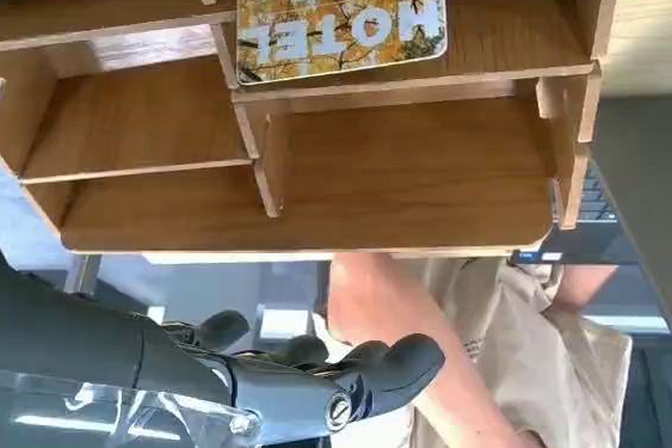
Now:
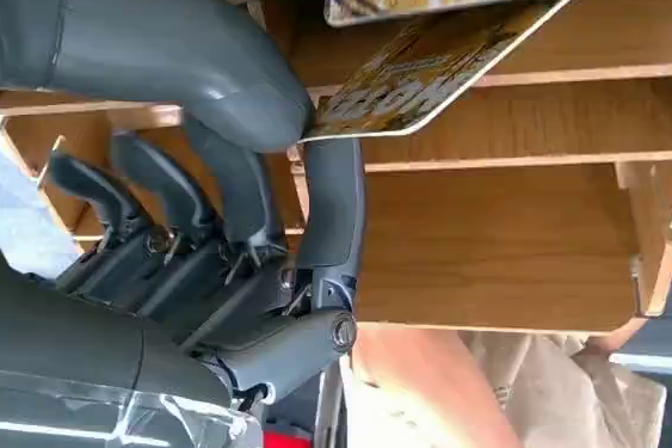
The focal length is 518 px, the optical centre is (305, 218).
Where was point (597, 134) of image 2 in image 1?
[507, 53]
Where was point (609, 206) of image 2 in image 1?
[535, 132]
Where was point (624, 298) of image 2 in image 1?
[543, 213]
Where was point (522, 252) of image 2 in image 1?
[454, 178]
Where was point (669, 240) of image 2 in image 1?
[577, 154]
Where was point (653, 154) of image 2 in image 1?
[558, 70]
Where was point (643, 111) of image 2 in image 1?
[551, 30]
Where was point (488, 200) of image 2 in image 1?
[424, 132]
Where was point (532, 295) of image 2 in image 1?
[462, 216]
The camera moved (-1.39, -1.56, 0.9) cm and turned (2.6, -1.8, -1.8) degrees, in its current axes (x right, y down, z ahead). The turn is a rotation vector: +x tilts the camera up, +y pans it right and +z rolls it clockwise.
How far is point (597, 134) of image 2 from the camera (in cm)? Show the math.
Match in image 1: (507, 53)
Lens distortion: small
With the camera's turn undone = (507, 53) rotated by (-2.6, 1.8, 1.8) degrees = (528, 83)
Shift in x = 528 - 597 = -69 px
Pixels from centre = 528 - 305 = 223 px
Depth = (focal length * move right - pixels from centre * move ahead) / shift = (518 * (-1.39) - 223 * 0.9) / (-69) = (-720.02 - 200.7) / (-69) = -920.72 / (-69) = 13.3 cm
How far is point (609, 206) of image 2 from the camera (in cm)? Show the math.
Match in image 1: (535, 132)
Lens distortion: small
With the camera's turn undone = (535, 132) rotated by (-2.6, 1.8, 1.8) degrees = (556, 162)
Shift in x = 556 - 609 = -53 px
Pixels from centre = 556 - 305 = 251 px
Depth = (focal length * move right - pixels from centre * move ahead) / shift = (518 * (-1.39) - 251 * 0.9) / (-53) = (-720.02 - 225.9) / (-53) = -945.92 / (-53) = 17.8 cm
